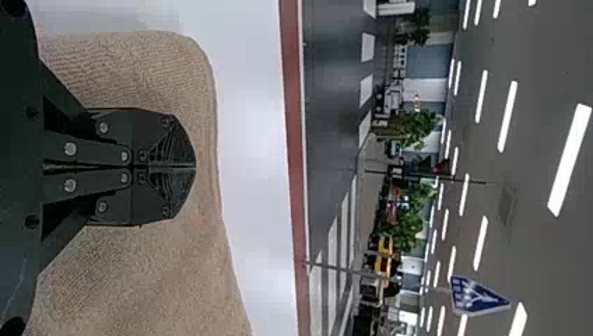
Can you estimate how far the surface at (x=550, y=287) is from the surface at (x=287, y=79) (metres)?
3.73
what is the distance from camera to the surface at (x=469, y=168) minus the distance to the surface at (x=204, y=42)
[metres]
7.89
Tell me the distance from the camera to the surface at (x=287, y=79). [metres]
2.67
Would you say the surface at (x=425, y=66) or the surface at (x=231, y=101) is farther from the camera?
surface at (x=425, y=66)
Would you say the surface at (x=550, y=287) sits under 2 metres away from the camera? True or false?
false
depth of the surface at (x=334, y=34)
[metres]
4.05
